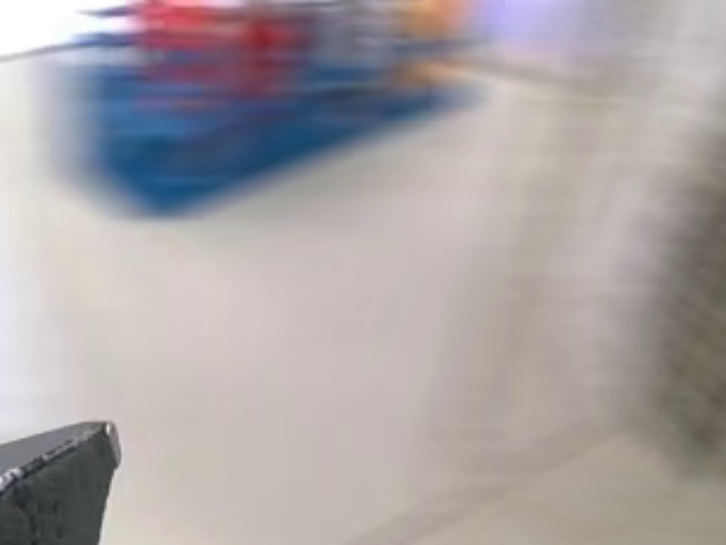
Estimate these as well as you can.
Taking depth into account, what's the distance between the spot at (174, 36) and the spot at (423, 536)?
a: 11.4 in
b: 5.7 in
a: 11.4 in
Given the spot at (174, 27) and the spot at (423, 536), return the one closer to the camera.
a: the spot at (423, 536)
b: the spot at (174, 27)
a: the spot at (423, 536)
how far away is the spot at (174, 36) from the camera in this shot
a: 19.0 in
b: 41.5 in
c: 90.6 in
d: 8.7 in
a: 19.0 in
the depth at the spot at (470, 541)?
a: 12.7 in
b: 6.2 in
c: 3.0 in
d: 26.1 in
a: 12.7 in
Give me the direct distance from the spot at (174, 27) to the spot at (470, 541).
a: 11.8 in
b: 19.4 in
a: 11.8 in
